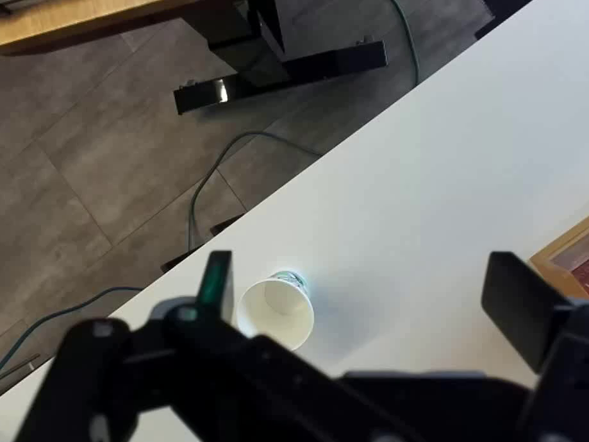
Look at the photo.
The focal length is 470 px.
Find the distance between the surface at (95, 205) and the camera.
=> Roughly 62 in.
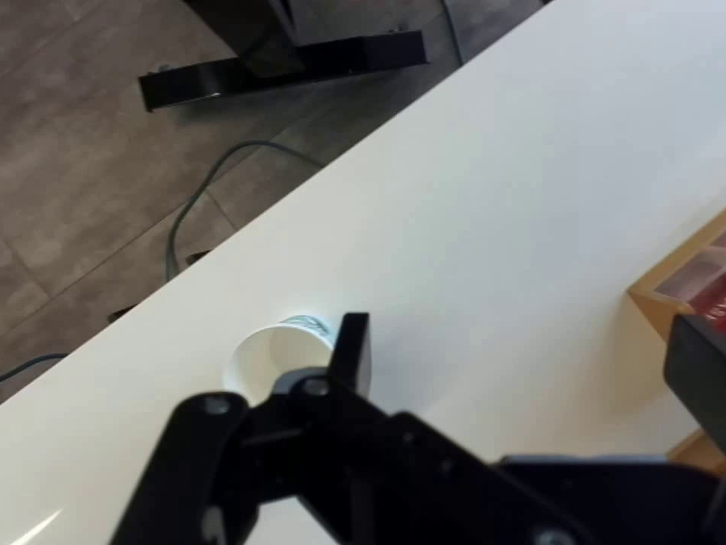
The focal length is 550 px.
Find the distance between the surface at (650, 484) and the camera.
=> Roughly 3 in.
